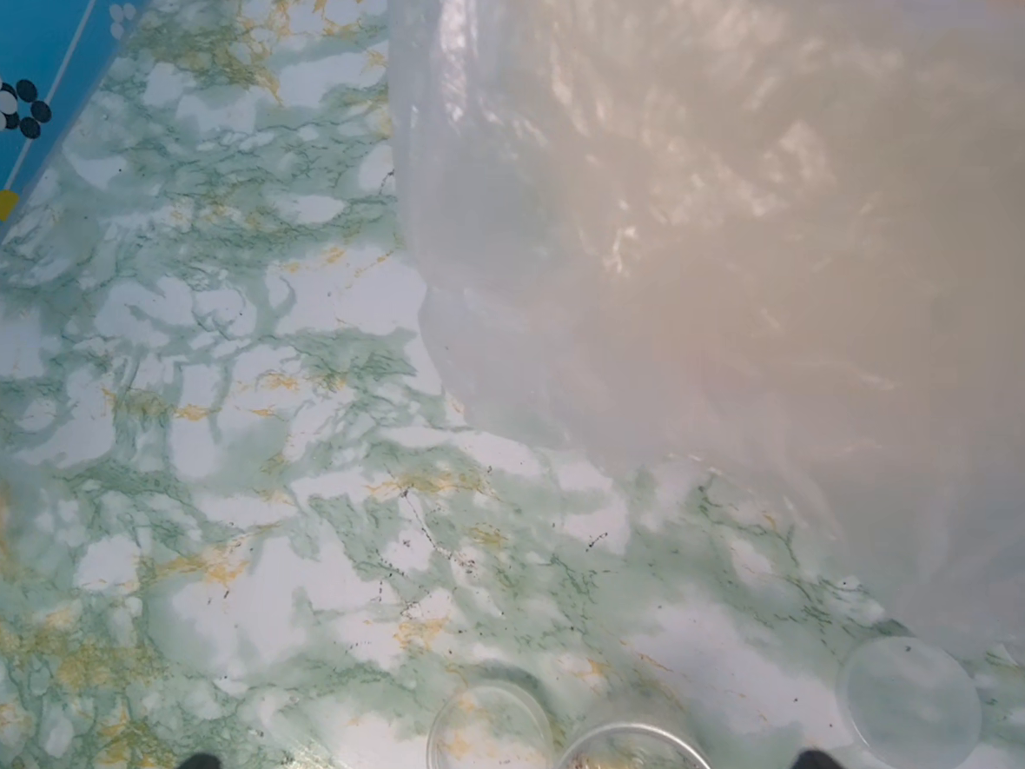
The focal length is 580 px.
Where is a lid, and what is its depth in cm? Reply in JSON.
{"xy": [489, 735], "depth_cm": 31.0}
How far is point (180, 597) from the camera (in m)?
0.367
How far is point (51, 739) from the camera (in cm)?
35.9
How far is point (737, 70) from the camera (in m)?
0.079
